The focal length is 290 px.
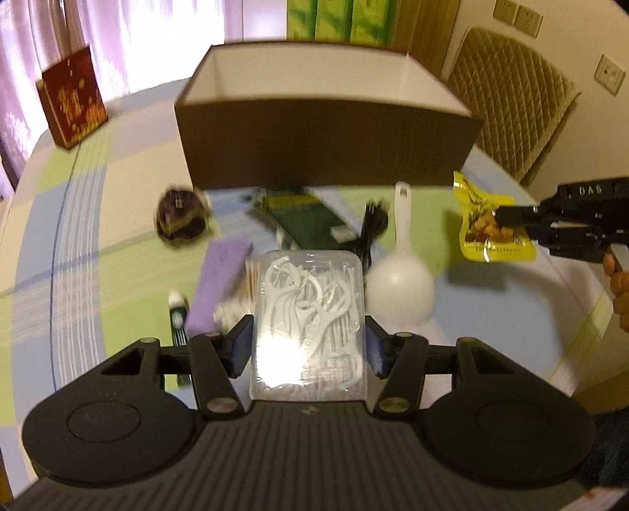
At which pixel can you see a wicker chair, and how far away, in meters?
[511,106], 0.617 meters

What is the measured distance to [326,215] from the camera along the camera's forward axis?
299mm

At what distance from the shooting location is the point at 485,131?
2.402 ft

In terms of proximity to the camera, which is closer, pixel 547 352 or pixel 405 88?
pixel 547 352

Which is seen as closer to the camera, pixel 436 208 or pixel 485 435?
pixel 485 435

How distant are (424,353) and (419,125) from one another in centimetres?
26.0

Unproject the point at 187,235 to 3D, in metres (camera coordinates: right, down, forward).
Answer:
(-0.118, -0.015, 0.269)

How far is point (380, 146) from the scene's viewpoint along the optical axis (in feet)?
0.96

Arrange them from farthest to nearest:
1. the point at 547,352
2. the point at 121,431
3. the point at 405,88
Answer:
the point at 405,88
the point at 547,352
the point at 121,431

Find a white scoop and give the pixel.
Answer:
(401, 271)

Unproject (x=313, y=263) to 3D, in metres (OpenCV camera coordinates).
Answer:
(0.002, 0.006, 0.143)

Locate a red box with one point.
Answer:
[73, 106]

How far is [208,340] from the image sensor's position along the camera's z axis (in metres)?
0.10

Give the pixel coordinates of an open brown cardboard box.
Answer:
(322, 146)

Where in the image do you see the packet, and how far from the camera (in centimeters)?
(488,224), 22.0 centimeters

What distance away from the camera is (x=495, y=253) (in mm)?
210

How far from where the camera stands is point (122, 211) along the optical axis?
0.970 ft

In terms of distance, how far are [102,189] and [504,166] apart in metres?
0.96

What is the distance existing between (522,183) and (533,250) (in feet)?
2.33

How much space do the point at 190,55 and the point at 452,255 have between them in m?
1.43

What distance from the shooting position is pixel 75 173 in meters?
0.33

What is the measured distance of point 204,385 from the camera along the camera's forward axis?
2.68 inches
